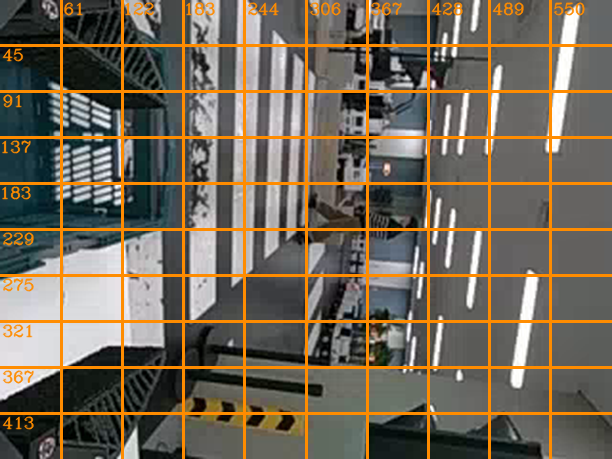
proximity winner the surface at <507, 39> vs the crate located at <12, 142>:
the crate located at <12, 142>
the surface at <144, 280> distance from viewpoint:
2.1 m
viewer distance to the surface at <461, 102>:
8.4 m
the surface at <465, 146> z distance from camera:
7.7 m
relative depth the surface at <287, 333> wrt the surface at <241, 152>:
2.3 m
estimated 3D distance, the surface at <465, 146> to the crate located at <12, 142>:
8.1 m
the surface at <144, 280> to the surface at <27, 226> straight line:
1.8 m
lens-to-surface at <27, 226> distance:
0.4 m
